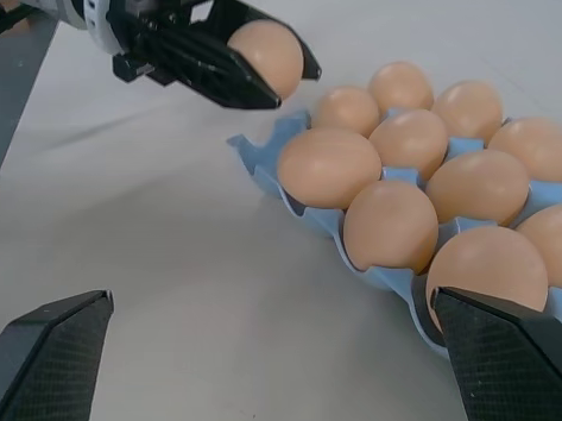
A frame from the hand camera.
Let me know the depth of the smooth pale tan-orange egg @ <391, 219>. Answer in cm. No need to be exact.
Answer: 21 centimeters
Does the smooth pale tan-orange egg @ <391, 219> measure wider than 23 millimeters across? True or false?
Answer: True
